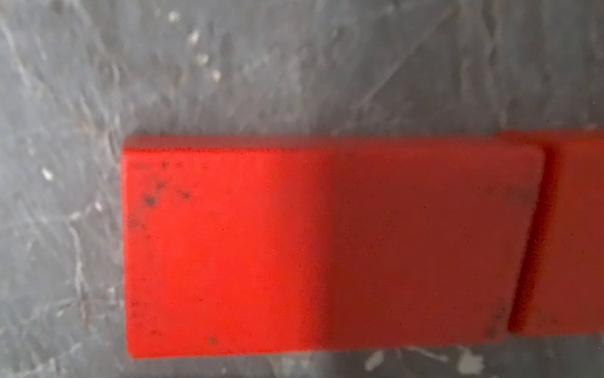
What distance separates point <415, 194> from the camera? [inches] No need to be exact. It's 3 in away.
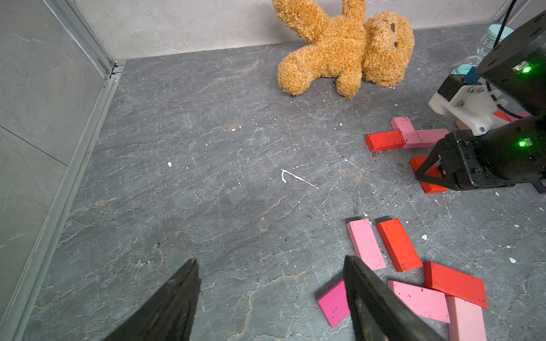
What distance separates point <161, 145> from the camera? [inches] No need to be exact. It's 14 in away.
